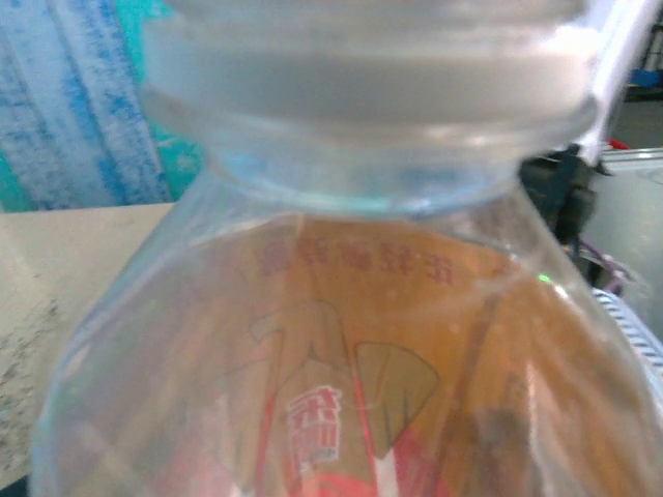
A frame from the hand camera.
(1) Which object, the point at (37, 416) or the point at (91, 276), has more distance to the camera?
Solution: point at (91, 276)
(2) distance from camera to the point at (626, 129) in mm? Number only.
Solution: 2713
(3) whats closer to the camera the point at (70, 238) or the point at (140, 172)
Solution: point at (70, 238)
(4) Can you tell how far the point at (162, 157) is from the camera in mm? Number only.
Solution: 650
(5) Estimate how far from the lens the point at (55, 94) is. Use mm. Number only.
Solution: 592
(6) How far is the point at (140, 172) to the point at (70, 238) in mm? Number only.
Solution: 164
